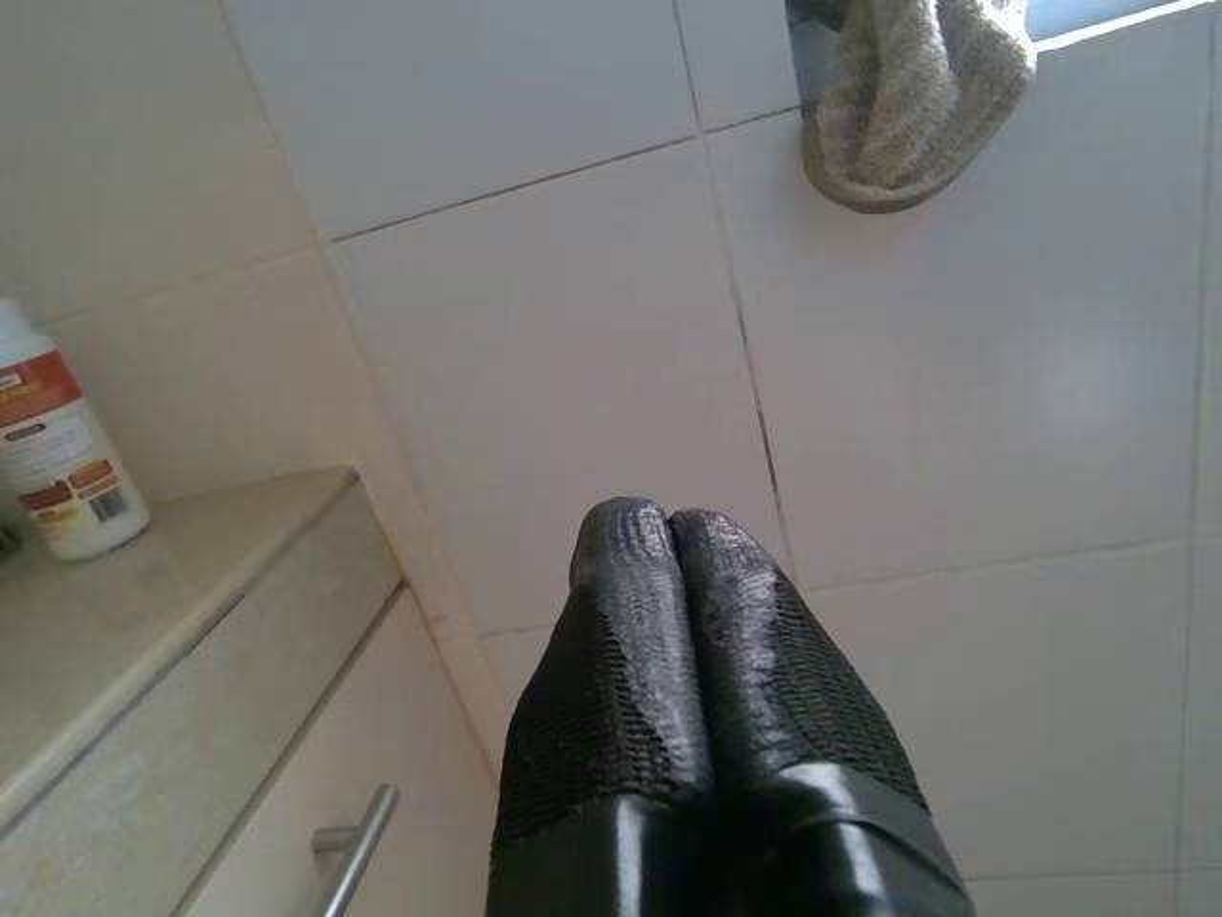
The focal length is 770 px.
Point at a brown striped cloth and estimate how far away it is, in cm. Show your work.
Pixel: (930, 75)
Opposite edges: (812, 106), (1012, 106)
Span in the image = 1012 − 812 = 200 px
Physical span ≈ 7.5 cm
Depth = focal length × physical span ÷ span in the image = 770 × 7.5 ÷ 200 = 28.9 cm
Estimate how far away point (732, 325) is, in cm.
36.8
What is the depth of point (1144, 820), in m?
0.463
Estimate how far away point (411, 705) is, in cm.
43.7
